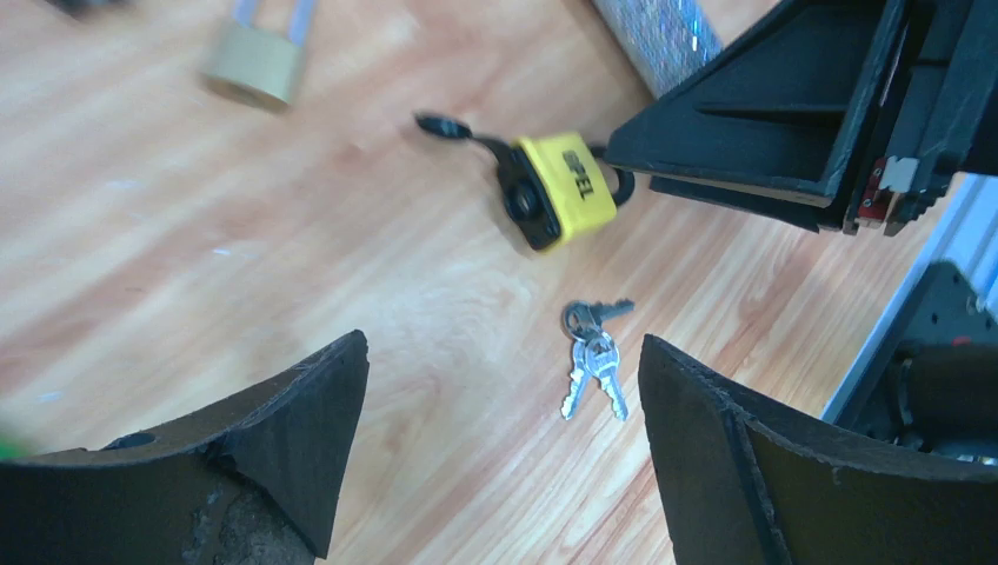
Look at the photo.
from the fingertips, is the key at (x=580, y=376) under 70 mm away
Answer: No.
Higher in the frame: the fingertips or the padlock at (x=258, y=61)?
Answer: The padlock at (x=258, y=61).
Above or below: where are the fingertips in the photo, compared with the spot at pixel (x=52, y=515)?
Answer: Above.
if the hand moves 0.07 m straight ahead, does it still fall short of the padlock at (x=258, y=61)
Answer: Yes.
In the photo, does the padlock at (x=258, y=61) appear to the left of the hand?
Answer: Yes.
